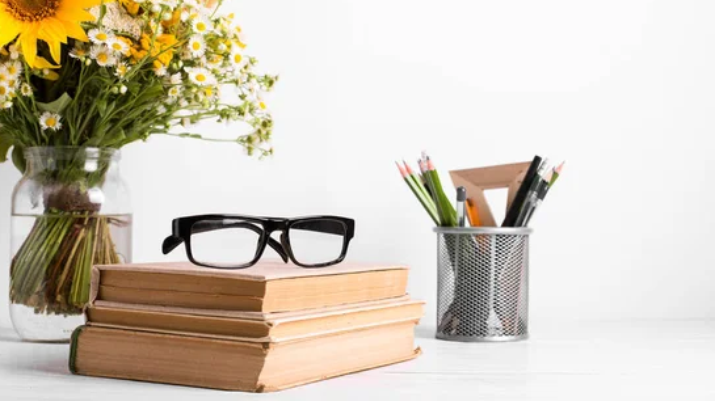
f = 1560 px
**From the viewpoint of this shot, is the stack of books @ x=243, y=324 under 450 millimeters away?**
no

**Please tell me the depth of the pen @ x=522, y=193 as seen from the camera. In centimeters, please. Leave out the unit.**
136.5

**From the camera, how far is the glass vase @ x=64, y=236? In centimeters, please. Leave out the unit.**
126.4

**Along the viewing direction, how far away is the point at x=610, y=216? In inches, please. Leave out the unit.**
61.0

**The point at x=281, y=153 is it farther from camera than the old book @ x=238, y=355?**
yes

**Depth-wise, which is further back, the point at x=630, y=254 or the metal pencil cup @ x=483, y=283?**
point at x=630, y=254

